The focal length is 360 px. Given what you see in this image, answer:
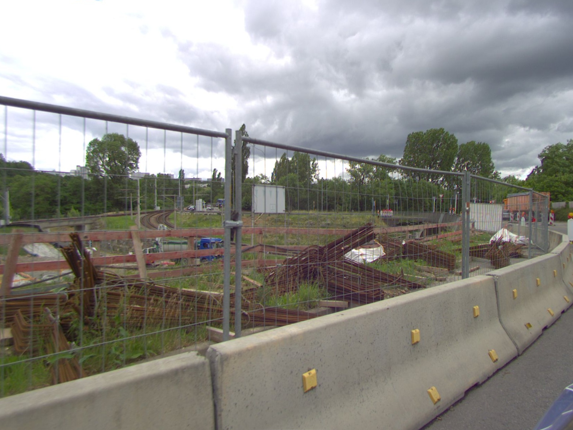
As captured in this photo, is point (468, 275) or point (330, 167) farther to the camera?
point (468, 275)

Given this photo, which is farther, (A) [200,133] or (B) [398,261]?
(B) [398,261]

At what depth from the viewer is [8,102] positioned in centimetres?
167

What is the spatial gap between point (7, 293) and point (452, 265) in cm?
3599

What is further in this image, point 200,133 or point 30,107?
point 200,133

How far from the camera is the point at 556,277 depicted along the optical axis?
5.85m

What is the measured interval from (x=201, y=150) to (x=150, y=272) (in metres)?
6.92

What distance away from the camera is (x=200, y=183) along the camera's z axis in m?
2.34

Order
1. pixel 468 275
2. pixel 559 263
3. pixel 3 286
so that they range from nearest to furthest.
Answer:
pixel 559 263 < pixel 468 275 < pixel 3 286

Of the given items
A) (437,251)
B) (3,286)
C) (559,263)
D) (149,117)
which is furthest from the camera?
(3,286)

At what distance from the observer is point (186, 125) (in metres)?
2.20

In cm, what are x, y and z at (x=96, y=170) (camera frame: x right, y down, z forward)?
(-100, -23, 190)

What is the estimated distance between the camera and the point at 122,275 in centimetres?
3854

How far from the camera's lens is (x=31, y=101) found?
1.71 metres

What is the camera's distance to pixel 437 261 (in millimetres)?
9660

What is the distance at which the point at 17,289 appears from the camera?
3233 centimetres

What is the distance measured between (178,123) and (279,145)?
2.77ft

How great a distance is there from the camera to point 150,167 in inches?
83.4

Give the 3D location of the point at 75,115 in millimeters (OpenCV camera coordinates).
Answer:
(-1118, -509, 1903)

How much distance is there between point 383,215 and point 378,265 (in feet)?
180

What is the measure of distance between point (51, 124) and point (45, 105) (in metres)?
0.09

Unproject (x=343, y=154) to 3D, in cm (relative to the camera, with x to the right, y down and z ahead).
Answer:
(50, -51, 317)

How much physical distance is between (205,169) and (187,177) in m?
0.12
